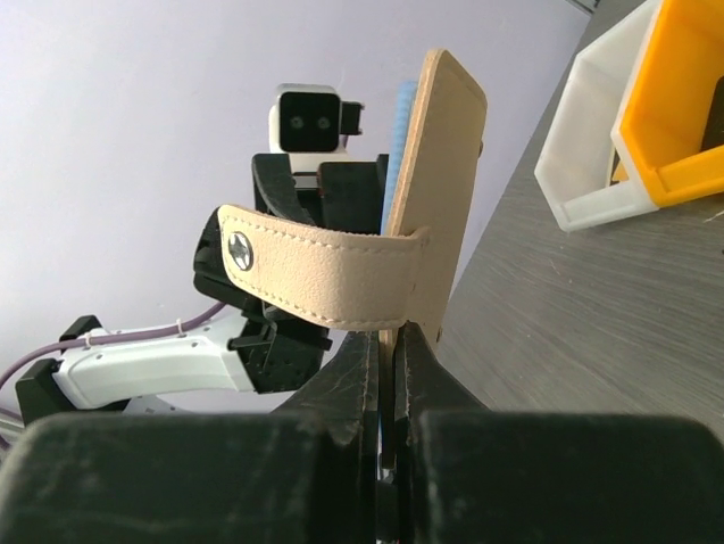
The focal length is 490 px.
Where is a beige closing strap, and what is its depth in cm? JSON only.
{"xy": [335, 277], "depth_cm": 10.5}
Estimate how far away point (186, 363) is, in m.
0.42
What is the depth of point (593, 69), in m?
0.49
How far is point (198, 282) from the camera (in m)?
0.39
